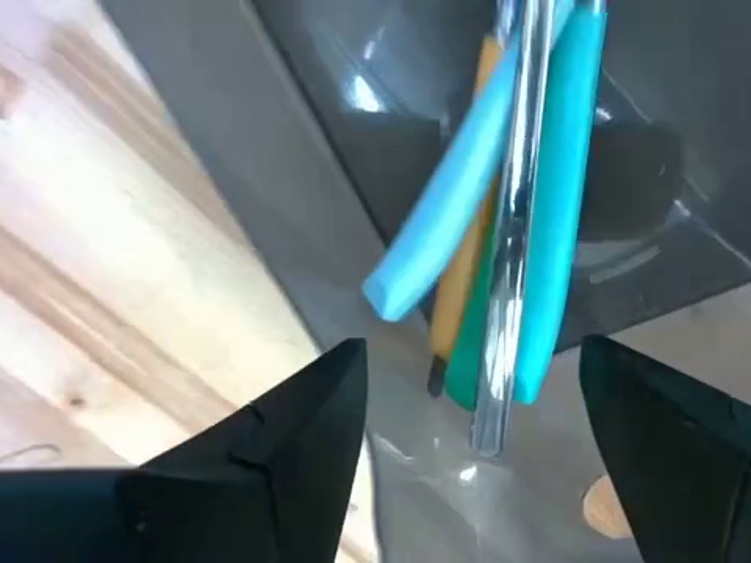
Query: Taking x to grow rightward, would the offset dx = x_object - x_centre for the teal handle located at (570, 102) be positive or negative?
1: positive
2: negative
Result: 1
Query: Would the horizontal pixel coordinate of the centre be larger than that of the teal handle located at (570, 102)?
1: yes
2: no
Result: 2
